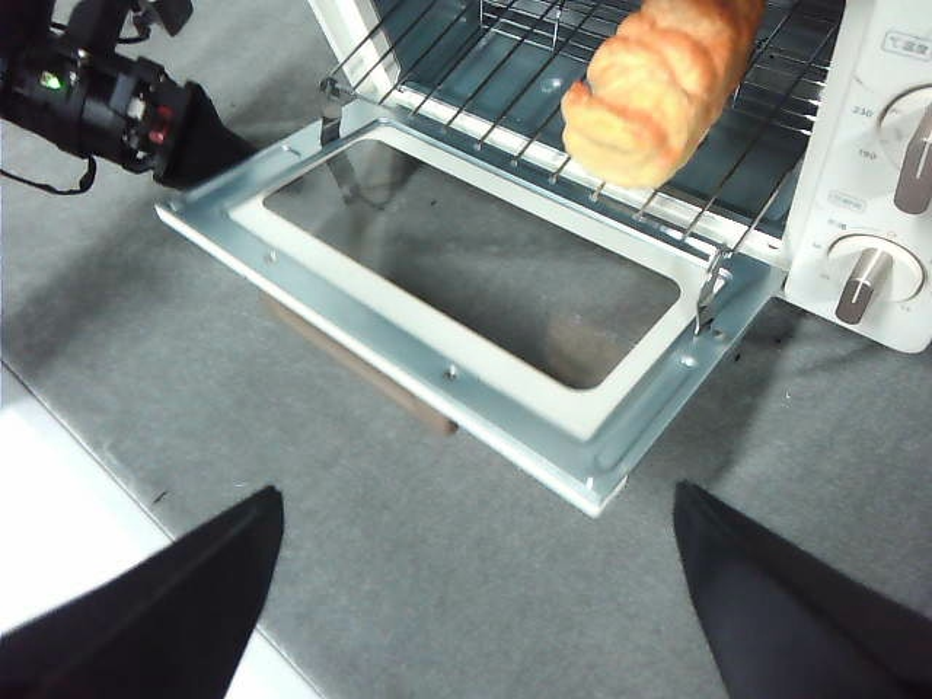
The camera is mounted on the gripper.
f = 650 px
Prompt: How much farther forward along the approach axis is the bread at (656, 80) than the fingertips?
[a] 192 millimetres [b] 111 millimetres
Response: a

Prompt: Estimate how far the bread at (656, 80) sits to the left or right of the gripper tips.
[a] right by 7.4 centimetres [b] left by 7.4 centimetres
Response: a

